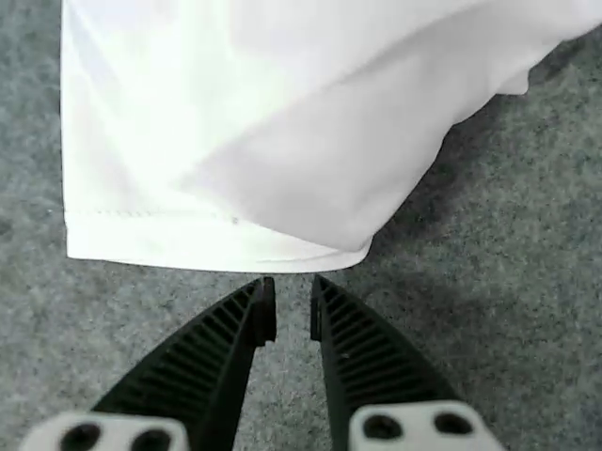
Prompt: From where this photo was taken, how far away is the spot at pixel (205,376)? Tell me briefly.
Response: The distance from the camera to the spot at pixel (205,376) is 91 mm.

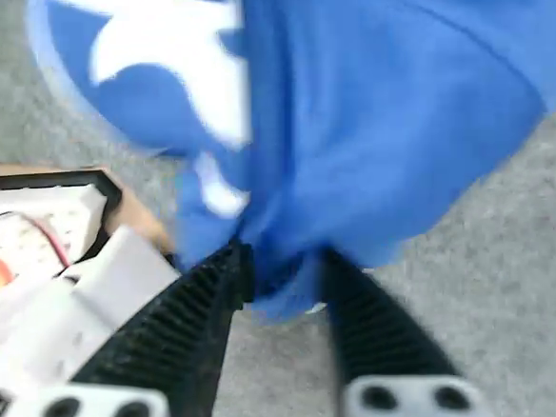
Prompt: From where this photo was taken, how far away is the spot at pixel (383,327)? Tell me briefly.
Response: The distance from the camera to the spot at pixel (383,327) is 96 mm.

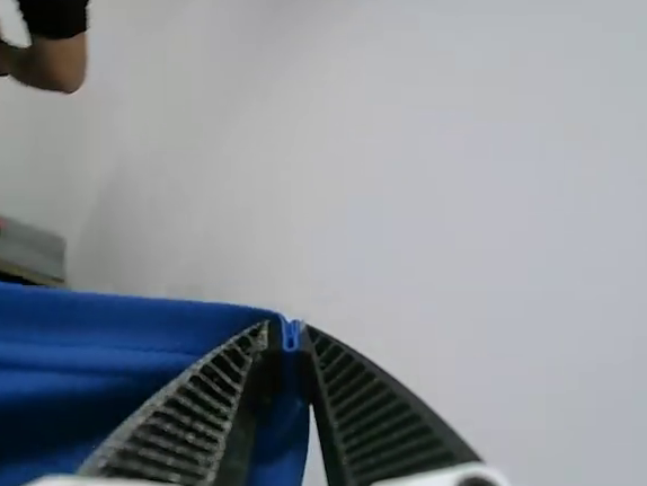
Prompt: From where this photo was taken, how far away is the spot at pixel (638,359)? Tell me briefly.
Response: The distance from the camera to the spot at pixel (638,359) is 450 mm.

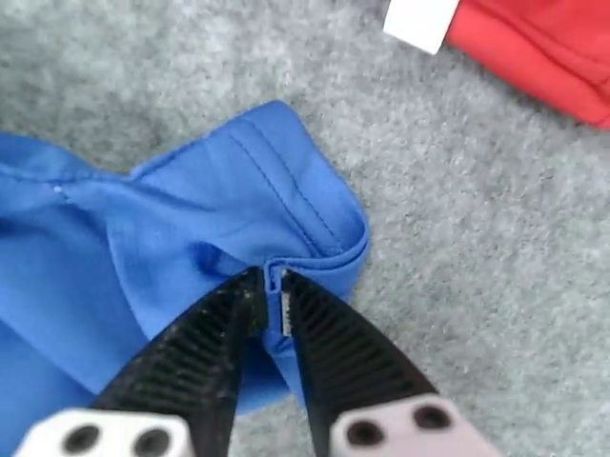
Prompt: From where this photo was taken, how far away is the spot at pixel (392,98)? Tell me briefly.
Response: The distance from the camera to the spot at pixel (392,98) is 120 mm.

